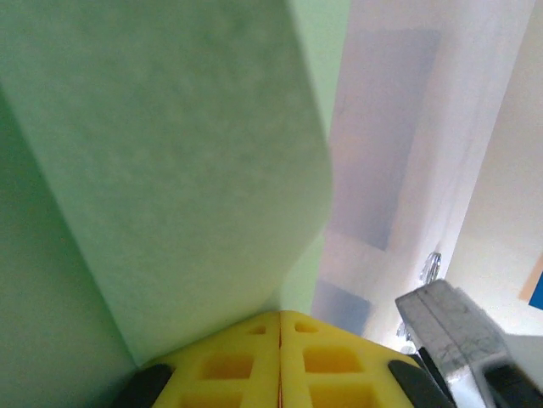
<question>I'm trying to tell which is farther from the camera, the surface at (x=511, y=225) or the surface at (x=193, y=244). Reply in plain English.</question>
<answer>Of the surface at (x=511, y=225) and the surface at (x=193, y=244), the one farther from the camera is the surface at (x=511, y=225).</answer>
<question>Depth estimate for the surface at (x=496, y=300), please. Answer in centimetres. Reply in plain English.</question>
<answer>The surface at (x=496, y=300) is at a depth of 57.2 centimeters.</answer>
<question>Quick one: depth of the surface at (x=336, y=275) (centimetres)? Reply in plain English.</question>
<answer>From where the picture was taken, the surface at (x=336, y=275) is about 13.7 centimeters away.</answer>
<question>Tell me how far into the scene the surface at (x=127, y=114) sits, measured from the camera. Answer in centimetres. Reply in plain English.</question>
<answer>Along the camera's viewing axis, the surface at (x=127, y=114) is 4.7 centimeters out.</answer>
